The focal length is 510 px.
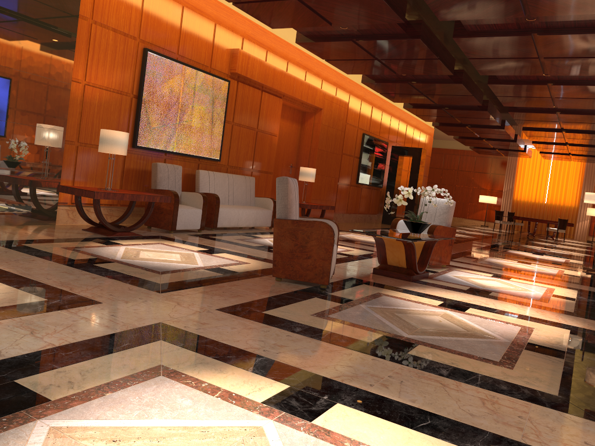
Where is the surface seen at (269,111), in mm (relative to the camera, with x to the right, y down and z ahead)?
(-571, -1839, 10441)

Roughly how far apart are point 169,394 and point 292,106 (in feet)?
32.9

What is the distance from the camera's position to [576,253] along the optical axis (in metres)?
14.0

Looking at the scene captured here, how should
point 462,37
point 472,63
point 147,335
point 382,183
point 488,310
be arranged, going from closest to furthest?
point 147,335 → point 488,310 → point 462,37 → point 472,63 → point 382,183

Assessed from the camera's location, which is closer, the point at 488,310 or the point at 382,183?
the point at 488,310

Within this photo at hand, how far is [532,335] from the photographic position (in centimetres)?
387

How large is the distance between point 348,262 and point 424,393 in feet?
13.5

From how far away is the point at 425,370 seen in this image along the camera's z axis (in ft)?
9.08

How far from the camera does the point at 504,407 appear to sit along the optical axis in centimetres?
239

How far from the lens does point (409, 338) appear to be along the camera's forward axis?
133 inches

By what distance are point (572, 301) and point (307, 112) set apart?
785 cm

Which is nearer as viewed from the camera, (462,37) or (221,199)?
(462,37)

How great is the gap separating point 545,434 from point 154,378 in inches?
65.7

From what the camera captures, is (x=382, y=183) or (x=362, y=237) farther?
(x=382, y=183)

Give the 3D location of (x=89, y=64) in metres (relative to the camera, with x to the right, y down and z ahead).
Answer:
(-2.71, -1.81, 6.73)

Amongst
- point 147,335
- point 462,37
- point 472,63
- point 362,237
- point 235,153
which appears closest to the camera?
point 147,335

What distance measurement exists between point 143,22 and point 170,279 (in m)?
4.67

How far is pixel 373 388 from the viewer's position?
7.96 feet

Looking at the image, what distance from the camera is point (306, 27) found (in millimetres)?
8121

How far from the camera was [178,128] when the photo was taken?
26.9 ft

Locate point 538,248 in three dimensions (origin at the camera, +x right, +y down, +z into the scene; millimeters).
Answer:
(6539, 1258, 13945)

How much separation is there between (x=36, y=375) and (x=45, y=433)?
1.61 ft

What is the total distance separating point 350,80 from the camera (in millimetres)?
13570
